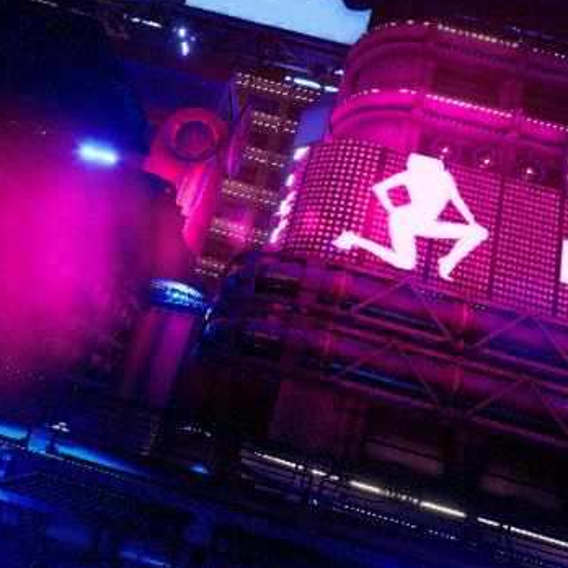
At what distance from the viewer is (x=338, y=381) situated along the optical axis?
1995cm

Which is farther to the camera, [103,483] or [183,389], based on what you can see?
[183,389]

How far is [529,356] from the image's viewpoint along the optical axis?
21.6 m

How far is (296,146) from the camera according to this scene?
43097mm

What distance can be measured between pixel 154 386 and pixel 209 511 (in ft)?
74.5

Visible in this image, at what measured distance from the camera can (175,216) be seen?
47.9ft

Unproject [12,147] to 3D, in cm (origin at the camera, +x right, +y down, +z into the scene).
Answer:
(-675, -344, 1261)

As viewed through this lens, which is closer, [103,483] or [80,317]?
[103,483]

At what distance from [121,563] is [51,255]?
1053 cm

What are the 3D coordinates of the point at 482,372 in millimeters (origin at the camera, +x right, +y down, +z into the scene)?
(8712, 3737, 23614)

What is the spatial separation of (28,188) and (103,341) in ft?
51.6

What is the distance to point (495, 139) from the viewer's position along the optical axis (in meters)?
26.5

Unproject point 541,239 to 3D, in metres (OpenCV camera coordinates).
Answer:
(11.68, -2.18, 23.72)

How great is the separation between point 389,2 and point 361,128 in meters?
10.1

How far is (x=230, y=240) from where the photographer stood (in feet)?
181

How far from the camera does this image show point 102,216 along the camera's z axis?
656 inches

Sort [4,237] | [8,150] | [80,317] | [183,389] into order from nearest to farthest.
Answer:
[8,150]
[4,237]
[80,317]
[183,389]

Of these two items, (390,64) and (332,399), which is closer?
(332,399)

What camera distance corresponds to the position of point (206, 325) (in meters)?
24.1

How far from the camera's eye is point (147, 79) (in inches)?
1406

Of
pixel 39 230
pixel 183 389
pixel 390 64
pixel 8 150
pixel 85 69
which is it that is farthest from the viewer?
pixel 183 389

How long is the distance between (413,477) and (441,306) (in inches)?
282

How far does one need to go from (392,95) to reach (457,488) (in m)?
18.6
